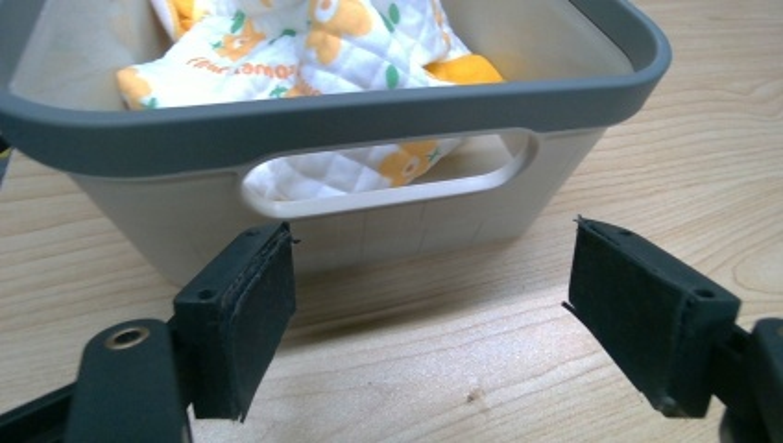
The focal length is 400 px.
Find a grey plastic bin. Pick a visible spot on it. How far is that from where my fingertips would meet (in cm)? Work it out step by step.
Where the fingertips would meet: at (425, 248), depth ~ 11.4 cm
Grey plastic bin: at (580, 52), depth ~ 16.2 cm
Ahead = object depth - fingertip depth = 16.2 - 11.4 = 4.8 cm
Right of the fingertips ~ 6.7 cm
Down from the fingertips ~ -7.6 cm
Total distance = sqrt(ahead**2 + right**2 + down**2) = sqrt(4.8**2 + 6.7**2 + (-7.6)**2) = 11.2 cm
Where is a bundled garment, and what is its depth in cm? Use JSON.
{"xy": [259, 50], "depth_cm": 17.6}
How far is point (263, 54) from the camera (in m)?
0.173
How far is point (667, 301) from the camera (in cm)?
7.0
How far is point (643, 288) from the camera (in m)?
0.075
